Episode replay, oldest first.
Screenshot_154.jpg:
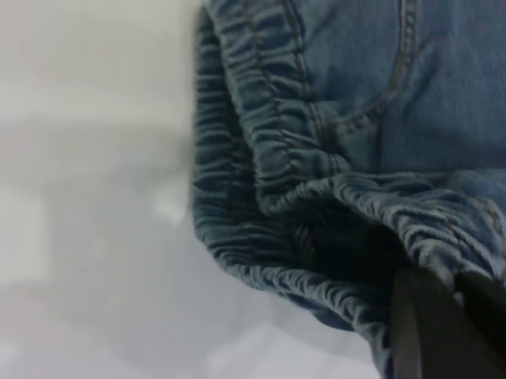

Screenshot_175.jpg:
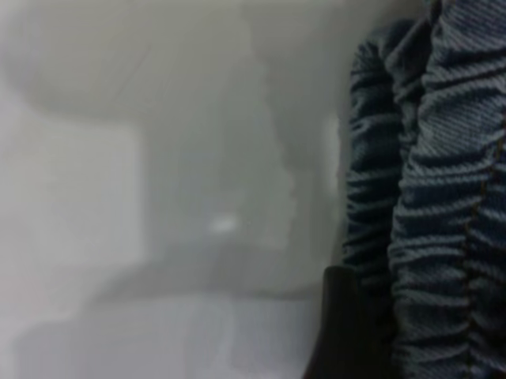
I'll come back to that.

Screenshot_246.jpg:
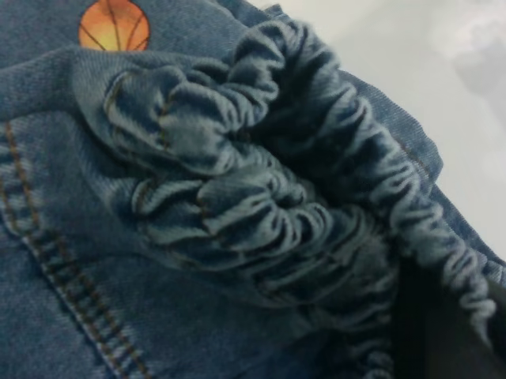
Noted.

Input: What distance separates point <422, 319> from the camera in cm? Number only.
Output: 10.1
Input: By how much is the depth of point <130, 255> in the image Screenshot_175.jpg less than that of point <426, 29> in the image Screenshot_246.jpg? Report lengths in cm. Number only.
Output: 14.1
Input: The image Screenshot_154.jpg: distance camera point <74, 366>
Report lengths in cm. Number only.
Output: 22.6
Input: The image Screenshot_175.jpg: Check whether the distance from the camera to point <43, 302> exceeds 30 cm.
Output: no
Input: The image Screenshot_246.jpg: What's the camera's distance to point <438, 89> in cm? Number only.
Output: 26.5
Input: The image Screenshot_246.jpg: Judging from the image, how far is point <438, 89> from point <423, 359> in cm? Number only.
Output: 21.0
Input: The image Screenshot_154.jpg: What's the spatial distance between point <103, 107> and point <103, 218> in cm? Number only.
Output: 5.3
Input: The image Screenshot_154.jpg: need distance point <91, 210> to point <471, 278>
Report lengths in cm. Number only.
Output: 17.1
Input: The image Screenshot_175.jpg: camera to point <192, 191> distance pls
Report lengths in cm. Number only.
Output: 13.3
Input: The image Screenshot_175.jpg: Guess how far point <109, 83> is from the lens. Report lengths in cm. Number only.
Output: 12.5
